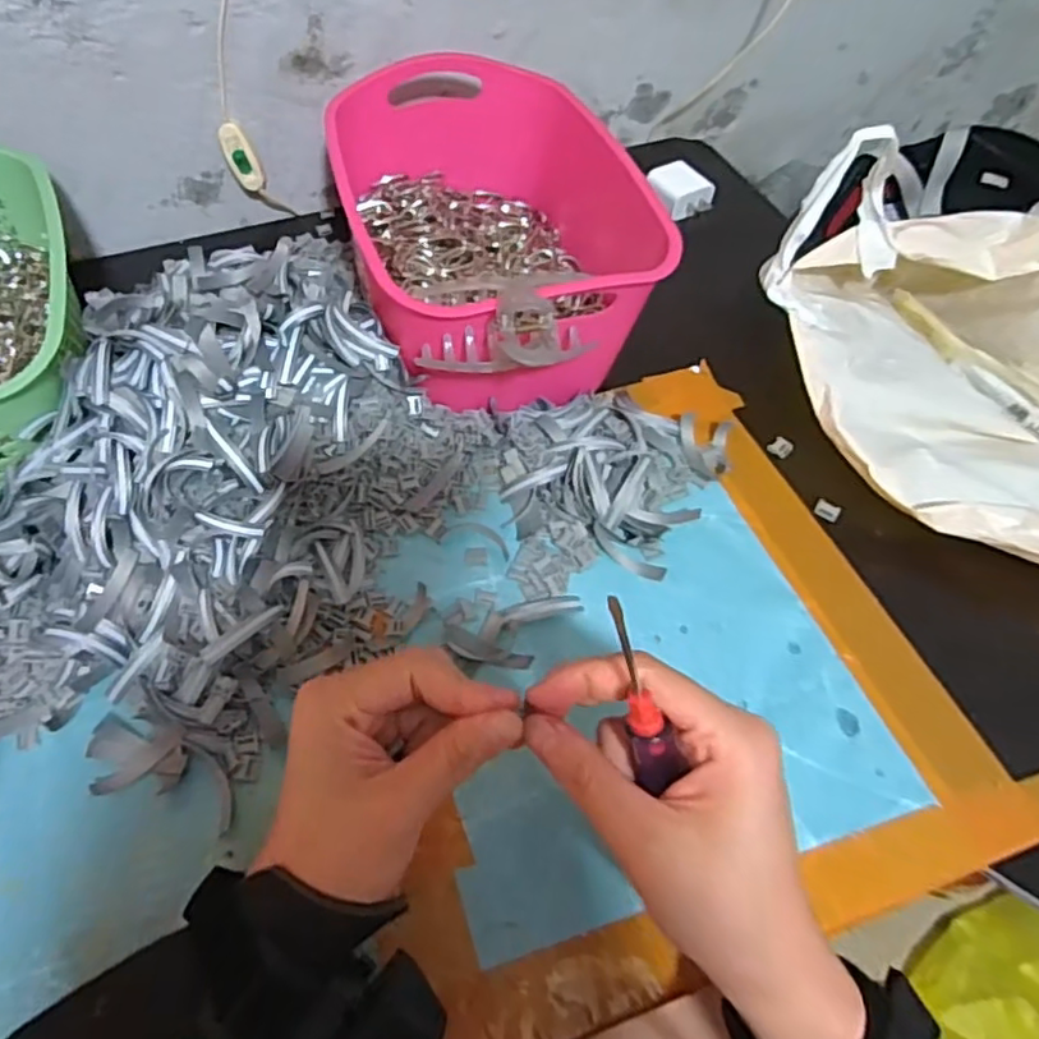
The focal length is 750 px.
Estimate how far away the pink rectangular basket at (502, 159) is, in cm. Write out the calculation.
Edges: (349, 235), (682, 237)
Physical span ≈ 23.7 cm
Span in pixels = √((682 − 349)² + (237 − 235)²) = 333 px
Distance = focal length × physical span / span in pixels = 750 × 23.7 / 333 = 53.4 cm
